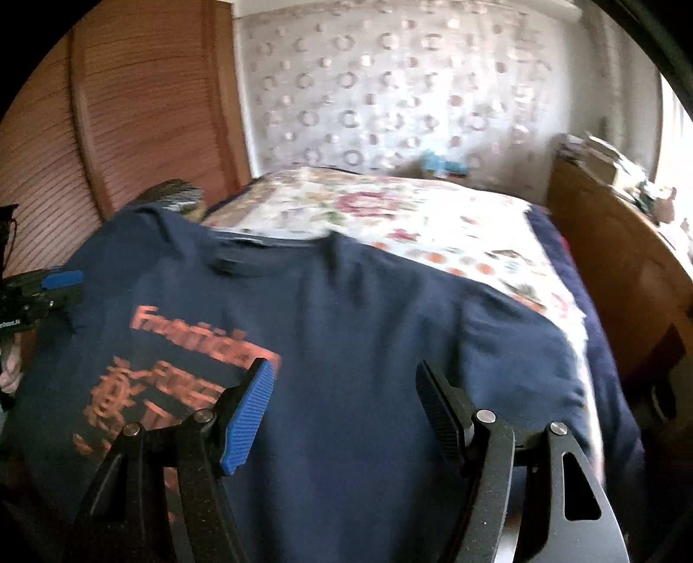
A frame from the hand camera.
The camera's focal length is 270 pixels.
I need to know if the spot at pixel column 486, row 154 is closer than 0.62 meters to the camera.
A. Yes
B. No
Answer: B
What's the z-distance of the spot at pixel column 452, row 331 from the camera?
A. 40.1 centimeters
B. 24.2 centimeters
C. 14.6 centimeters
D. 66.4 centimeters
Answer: B
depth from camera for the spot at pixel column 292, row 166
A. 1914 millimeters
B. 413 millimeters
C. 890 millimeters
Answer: A
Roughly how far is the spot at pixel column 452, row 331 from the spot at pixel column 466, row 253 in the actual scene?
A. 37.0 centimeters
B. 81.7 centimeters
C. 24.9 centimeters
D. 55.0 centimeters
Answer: D
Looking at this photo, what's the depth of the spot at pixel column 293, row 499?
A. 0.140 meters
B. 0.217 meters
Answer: A
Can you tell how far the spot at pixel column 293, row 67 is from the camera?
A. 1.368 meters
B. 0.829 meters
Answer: A
